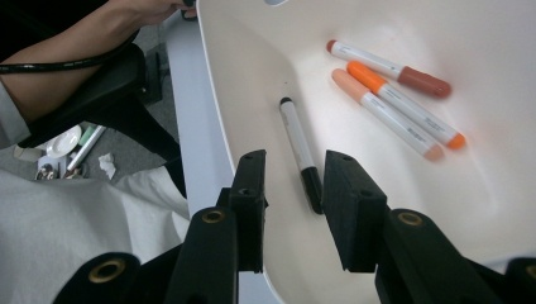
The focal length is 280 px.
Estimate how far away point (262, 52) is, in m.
0.29
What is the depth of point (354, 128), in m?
0.28
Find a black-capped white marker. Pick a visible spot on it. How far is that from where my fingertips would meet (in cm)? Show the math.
Where the fingertips would meet: at (289, 168), depth ≈ 11.2 cm
Black-capped white marker: at (298, 143), depth ≈ 27.4 cm
Forward = object depth - fingertip depth = 27.4 - 11.2 = 16.2 cm
Right of the fingertips ≈ 2.2 cm
Down from the fingertips ≈ -1.5 cm
Straight-line distance = √(forward² + right² + down²) = √(16.2² + 2.2² + (-1.5)²) = 16.4 cm
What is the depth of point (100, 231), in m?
0.37
